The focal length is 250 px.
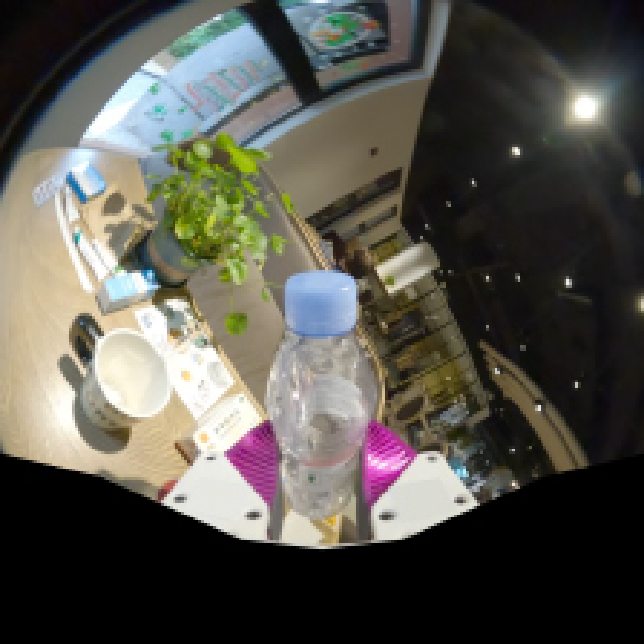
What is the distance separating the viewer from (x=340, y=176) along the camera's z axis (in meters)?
2.536

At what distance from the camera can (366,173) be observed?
9.128 ft

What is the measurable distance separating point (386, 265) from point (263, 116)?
4.162 metres

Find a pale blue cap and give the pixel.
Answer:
(320, 300)

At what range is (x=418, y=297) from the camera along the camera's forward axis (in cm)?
594.7

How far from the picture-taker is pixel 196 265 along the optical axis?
382 millimetres

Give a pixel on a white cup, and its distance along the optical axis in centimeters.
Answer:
(130, 372), 20.5 centimeters

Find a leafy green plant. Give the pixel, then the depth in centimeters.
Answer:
(217, 196), 33.9 centimeters

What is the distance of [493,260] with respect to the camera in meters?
3.332

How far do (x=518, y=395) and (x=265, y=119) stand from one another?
555.9 centimetres

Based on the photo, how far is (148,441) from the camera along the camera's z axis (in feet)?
0.825

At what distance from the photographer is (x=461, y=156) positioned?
7.602 ft

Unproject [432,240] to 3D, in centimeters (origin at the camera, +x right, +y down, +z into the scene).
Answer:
(231.3, -170.8, 478.6)

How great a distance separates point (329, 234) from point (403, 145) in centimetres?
195.3

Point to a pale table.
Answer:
(58, 303)

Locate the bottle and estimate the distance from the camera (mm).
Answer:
(320, 418), 93 mm

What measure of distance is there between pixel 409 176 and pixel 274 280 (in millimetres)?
3520

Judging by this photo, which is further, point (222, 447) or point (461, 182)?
point (461, 182)

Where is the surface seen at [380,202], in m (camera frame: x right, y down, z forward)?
(1.079, -2.221, 4.284)

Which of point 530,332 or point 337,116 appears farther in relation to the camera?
point 530,332

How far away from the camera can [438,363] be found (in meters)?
5.993
